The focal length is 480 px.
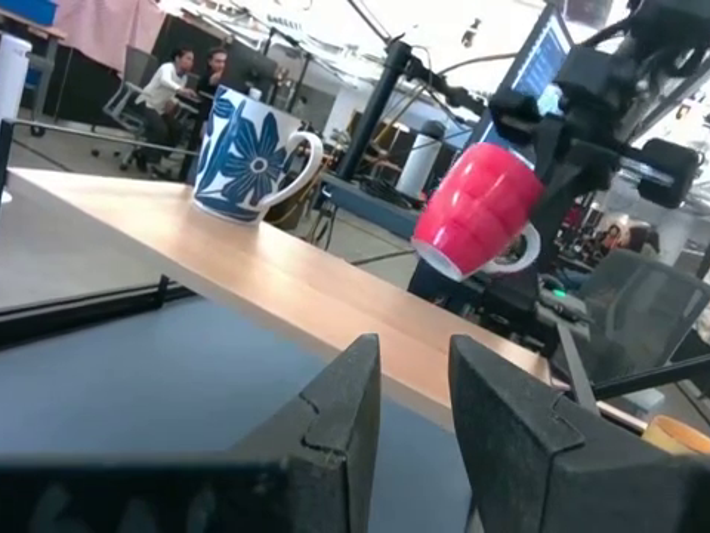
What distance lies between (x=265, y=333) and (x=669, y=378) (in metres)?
0.572

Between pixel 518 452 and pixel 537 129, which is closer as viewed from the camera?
pixel 518 452

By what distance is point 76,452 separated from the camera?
1.042 ft

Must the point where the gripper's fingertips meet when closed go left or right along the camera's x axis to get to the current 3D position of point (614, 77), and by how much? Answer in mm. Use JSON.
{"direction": "right", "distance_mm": 194}

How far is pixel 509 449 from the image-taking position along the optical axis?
71mm

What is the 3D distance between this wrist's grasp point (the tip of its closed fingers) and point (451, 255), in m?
0.312

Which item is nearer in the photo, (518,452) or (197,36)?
(518,452)

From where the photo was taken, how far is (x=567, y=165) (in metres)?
0.421

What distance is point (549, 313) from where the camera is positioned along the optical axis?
703 mm

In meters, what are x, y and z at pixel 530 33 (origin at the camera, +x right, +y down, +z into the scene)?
(0.331, -0.440, 0.890)

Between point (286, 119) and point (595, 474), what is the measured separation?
421 millimetres

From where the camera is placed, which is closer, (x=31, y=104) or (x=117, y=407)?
(x=117, y=407)

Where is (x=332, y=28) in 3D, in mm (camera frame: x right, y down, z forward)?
(-184, -1951, 3947)

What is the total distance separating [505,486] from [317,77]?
4.468 m

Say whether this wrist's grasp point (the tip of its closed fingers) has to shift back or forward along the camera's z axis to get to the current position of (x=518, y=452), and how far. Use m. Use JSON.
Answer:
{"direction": "back", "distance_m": 0.041}

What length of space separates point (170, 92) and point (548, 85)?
337.2 cm

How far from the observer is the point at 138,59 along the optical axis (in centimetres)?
383.3

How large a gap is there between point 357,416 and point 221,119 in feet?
1.318

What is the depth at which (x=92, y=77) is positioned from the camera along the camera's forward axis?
4.007 m

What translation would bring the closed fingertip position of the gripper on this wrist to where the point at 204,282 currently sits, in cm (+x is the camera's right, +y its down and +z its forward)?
(-10.5, -1.1, 18.6)

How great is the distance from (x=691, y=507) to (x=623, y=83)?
0.419 meters

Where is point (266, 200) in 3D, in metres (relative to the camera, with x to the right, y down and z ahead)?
(-0.084, -0.063, 0.463)

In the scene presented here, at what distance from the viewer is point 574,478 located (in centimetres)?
5.3

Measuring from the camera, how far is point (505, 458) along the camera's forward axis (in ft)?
0.240

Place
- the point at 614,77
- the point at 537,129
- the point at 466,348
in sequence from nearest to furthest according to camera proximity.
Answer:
the point at 466,348 < the point at 614,77 < the point at 537,129

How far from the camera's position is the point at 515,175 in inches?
15.94

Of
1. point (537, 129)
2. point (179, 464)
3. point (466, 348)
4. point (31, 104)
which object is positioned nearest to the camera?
point (179, 464)
